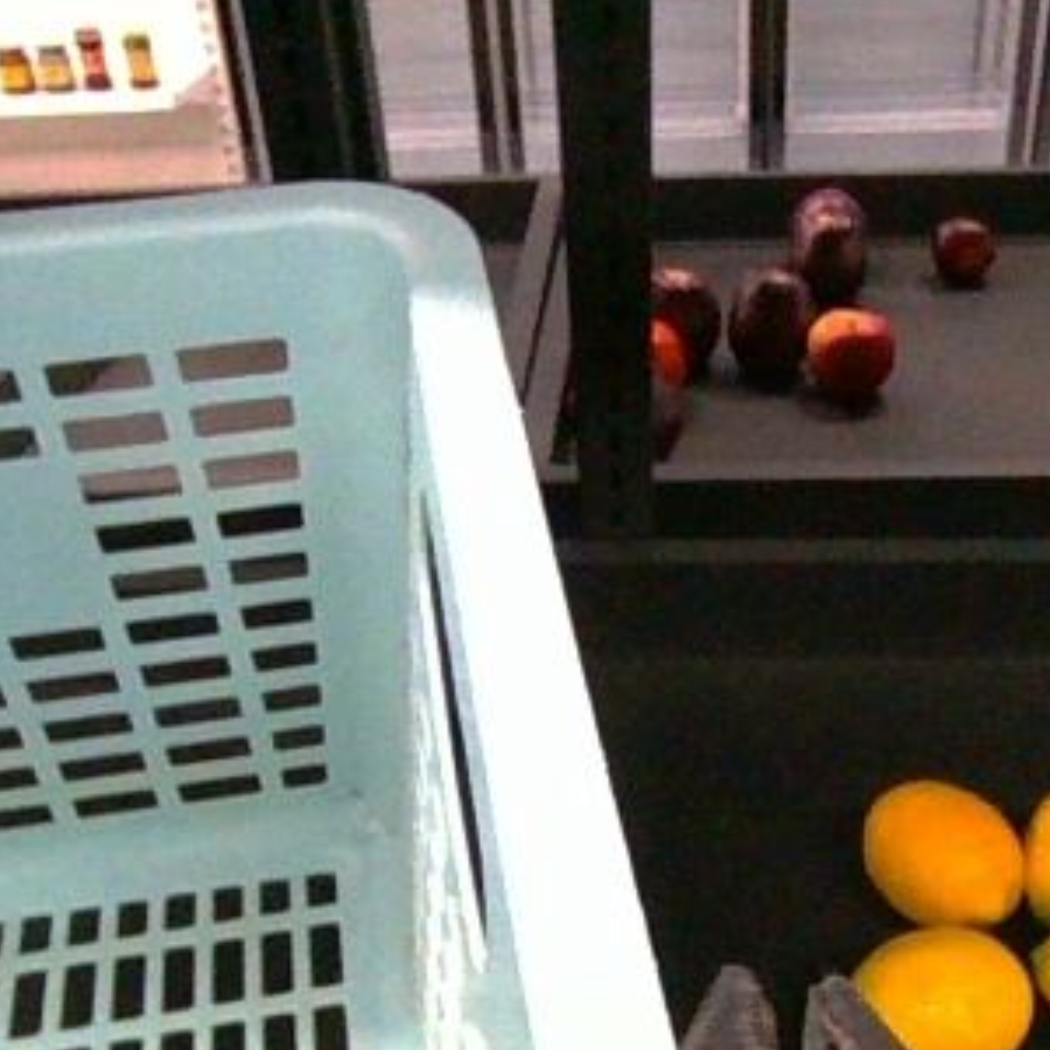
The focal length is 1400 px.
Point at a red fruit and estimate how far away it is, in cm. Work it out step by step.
Pixel: (848, 344)
Edge pixels: (852, 309), (852, 400)
Apparent size = 400 − 309 = 91 px
True size ≈ 7.7 cm
Distance = focal length × true size / apparent size = 1400 × 7.7 / 91 = 118.5 cm
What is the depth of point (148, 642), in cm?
36.1
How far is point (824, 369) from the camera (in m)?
1.14
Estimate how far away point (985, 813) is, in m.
0.68
